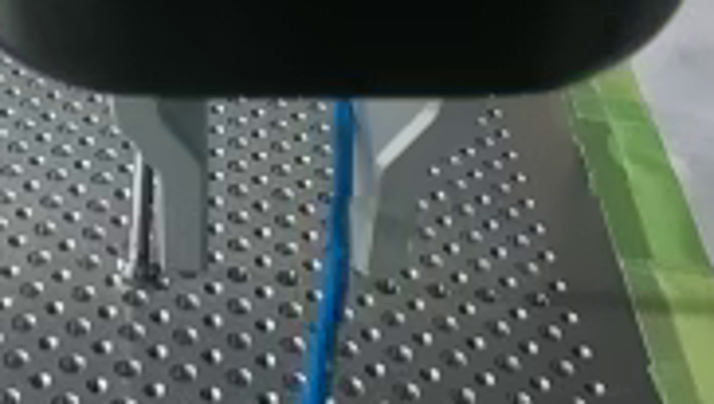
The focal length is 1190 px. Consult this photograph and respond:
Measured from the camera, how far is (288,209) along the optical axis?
0.515 metres

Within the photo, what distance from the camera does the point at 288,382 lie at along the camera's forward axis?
425 millimetres

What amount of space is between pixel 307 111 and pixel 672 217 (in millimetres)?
174

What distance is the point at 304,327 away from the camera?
1.482 feet

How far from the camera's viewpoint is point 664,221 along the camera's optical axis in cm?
55.6

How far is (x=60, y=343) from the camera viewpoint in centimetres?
42.2

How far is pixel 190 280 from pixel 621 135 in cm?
25.6

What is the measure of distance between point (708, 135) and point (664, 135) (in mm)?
25

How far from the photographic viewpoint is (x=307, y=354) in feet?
1.432

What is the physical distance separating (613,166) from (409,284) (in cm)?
15.3

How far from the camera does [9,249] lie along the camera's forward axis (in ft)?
1.515

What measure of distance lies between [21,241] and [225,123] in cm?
13.3

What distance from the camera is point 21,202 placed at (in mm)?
490

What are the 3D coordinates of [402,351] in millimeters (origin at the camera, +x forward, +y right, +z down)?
(452, 17, 56)

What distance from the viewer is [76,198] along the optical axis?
1.633ft

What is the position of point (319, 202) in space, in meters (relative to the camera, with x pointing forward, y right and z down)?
(0.528, -0.016, 0.000)

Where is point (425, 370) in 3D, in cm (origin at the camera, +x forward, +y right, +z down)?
(44.4, 2.5, 6.2)
